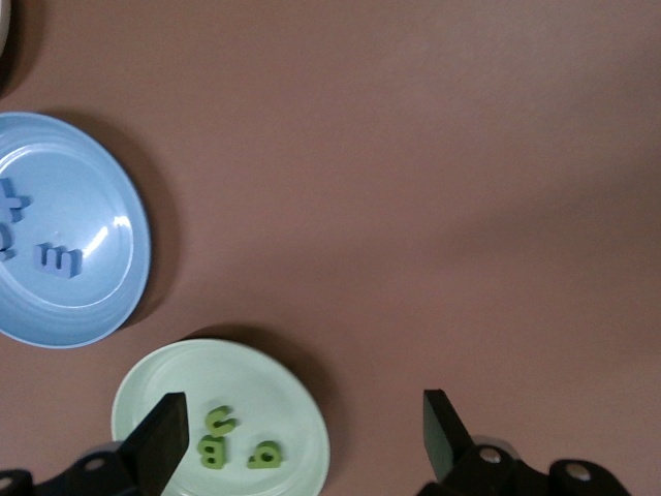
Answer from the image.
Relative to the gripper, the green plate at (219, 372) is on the left.
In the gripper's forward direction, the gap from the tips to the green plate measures 18.7 centimeters.
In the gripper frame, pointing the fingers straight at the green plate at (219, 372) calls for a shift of 8.9 centimeters to the left and 7.2 centimeters down.
